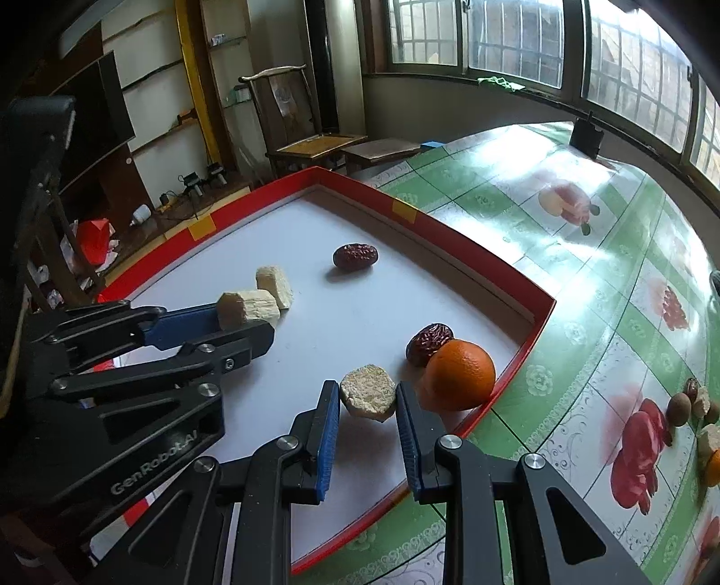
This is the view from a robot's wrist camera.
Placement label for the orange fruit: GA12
How much distance separates the camera from the surface at column 553, row 171? -> 0.261 metres
From this vantage point, how far off is the red date seen at column 429, row 343? -> 0.141 metres
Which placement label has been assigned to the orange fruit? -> The orange fruit has been assigned the placement label GA12.
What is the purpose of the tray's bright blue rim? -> The rim of the tray is red rather than blue, and it encloses the white surface on which the items rest.
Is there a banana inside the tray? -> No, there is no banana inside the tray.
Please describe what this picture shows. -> Black robotic grippers are working over a white tray with a red rim that holds pale chunks, wrinkled dark red dates and an orange fruit, on a table with a green and white floral covering near a row of windows.
